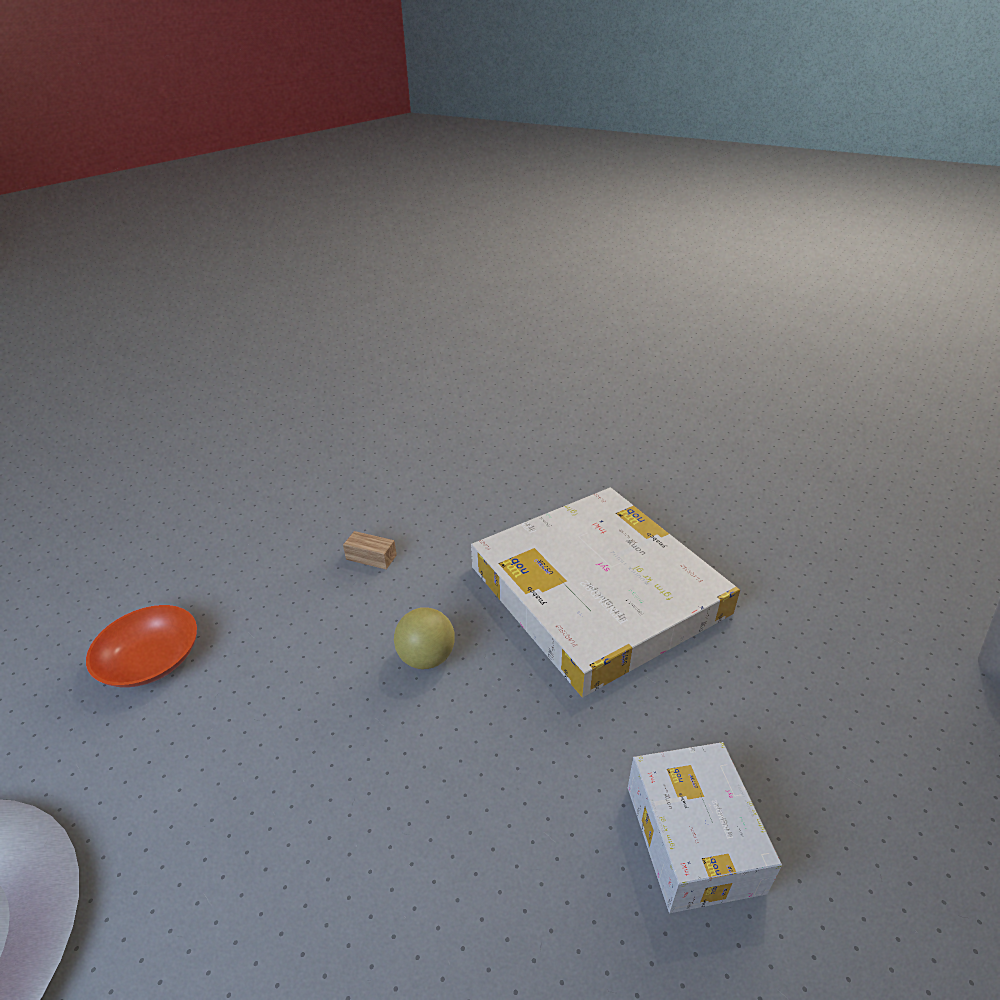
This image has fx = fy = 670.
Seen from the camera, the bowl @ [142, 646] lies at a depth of 671mm.
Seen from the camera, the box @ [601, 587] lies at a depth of 679mm.
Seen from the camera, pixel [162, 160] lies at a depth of 2632mm.
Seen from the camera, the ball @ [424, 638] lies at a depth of 612mm.
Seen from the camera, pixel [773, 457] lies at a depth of 923mm.
